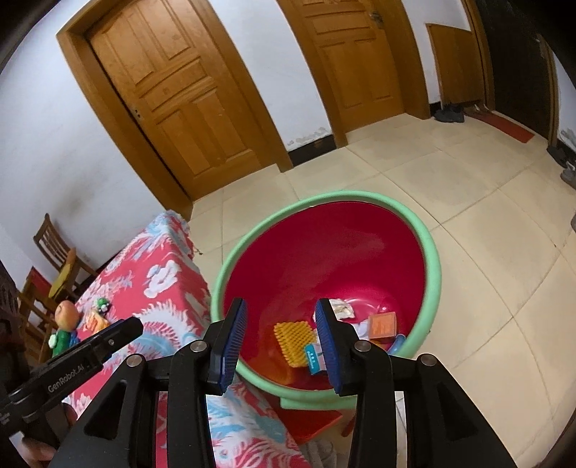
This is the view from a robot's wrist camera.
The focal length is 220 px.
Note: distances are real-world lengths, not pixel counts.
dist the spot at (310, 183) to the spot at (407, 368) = 52.0 inches.
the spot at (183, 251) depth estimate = 14.9 inches.
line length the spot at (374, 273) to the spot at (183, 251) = 13.4 inches.
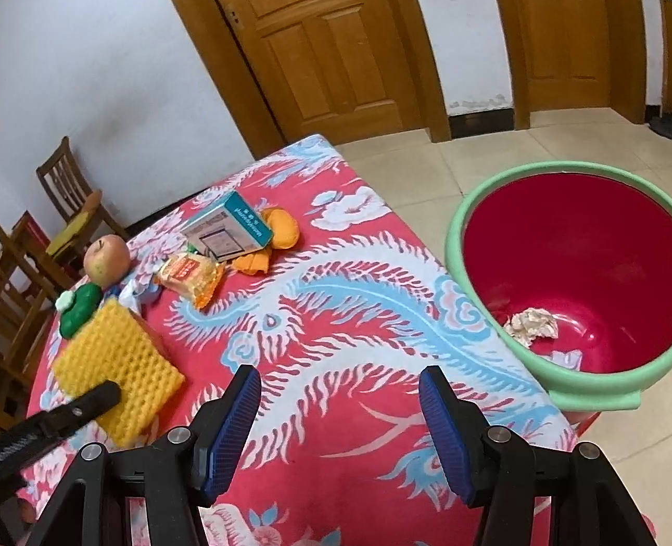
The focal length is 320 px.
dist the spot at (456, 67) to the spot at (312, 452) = 60.2 inches.
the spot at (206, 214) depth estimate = 9.6 inches.
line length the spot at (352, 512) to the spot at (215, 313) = 7.4 inches.
